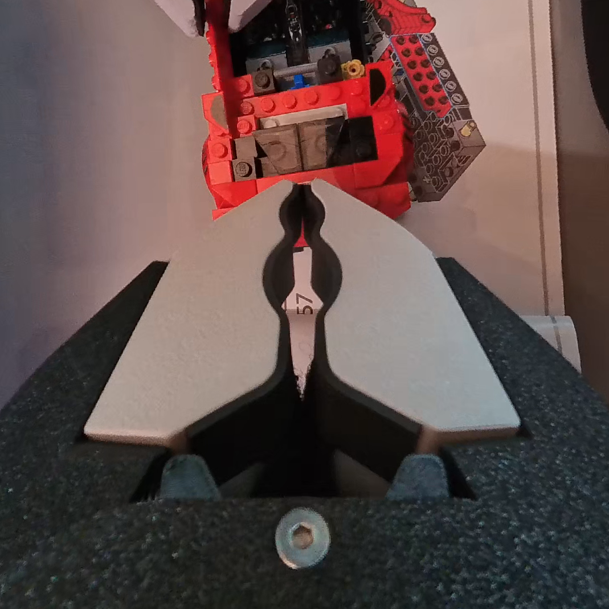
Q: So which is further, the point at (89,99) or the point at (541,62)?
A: The point at (89,99).
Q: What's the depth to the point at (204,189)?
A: 0.182 m.
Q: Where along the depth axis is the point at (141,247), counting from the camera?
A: 0.191 m.
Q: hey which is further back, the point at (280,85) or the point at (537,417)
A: The point at (280,85).
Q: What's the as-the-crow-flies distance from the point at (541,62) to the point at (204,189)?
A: 0.137 m.
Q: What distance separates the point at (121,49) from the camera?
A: 0.179 m.
